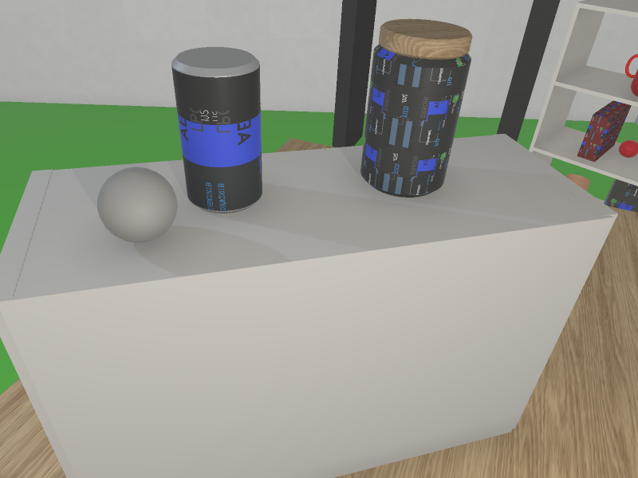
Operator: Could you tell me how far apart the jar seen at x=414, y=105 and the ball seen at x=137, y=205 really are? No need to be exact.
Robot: Roughly 229 mm.
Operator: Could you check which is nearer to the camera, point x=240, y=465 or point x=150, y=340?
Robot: Point x=150, y=340.
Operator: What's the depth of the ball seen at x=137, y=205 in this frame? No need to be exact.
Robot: Roughly 344 mm.
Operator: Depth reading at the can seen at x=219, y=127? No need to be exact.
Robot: Roughly 369 mm.
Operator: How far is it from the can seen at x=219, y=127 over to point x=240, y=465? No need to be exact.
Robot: Roughly 349 mm.
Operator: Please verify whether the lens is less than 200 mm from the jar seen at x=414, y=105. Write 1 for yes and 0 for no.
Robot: 0
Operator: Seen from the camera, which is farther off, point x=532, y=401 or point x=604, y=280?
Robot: Point x=604, y=280.
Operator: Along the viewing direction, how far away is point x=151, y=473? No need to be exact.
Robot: Roughly 473 mm.
